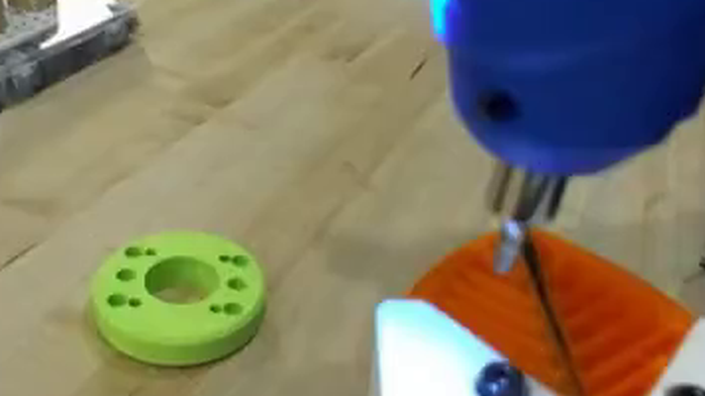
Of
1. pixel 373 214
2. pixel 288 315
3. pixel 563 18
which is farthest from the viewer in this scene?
pixel 373 214

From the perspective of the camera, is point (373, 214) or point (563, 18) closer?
point (563, 18)

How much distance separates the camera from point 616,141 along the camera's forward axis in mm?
99

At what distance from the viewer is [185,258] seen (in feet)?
1.274

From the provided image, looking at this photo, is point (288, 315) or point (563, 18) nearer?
point (563, 18)

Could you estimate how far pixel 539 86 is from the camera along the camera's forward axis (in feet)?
0.310

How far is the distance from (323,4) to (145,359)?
52.9 centimetres

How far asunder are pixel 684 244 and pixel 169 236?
0.346 meters

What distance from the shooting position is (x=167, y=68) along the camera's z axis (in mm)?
611

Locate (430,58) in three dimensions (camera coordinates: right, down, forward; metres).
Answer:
(0.076, -0.136, 0.706)

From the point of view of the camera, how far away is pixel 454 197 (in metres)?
0.509

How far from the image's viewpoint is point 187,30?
2.237 feet

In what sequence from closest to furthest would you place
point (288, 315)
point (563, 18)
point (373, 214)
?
point (563, 18) → point (288, 315) → point (373, 214)

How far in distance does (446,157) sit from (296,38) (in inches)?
9.03

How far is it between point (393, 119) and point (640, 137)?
496mm

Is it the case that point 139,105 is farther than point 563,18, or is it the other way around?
point 139,105

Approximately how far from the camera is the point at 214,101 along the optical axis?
0.577m

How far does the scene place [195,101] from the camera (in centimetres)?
57.2

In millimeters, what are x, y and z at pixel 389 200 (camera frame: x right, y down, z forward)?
(25, 2, 494)

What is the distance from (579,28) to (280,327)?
314 mm

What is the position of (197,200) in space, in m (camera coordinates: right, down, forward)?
(-0.100, 0.002, 0.464)

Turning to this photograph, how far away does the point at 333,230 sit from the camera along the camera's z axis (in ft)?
1.502

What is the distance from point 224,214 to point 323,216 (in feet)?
0.208
